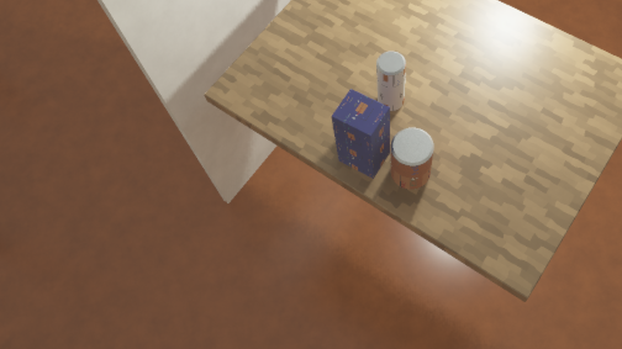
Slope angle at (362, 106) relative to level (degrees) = 0°
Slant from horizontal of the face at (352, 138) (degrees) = 90°
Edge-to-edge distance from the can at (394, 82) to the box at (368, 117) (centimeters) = 7.6cm
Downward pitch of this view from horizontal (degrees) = 64°
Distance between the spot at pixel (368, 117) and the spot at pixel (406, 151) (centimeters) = 9.4cm
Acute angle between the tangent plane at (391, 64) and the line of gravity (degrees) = 89°
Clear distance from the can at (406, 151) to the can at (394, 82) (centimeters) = 9.7cm
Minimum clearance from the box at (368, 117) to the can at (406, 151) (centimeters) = 1.6cm
